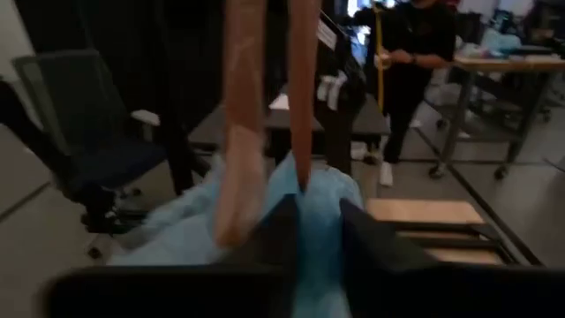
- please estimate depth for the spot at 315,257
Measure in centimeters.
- roughly 8.7 cm
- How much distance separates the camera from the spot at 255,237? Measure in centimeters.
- roughly 7.3 cm
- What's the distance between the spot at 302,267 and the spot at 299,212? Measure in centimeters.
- roughly 1.7 cm
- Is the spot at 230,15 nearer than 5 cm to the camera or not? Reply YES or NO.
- NO
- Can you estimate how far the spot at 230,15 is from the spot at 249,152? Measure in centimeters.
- roughly 4.6 cm
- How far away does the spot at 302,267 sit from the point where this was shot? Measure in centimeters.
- roughly 8.7 cm
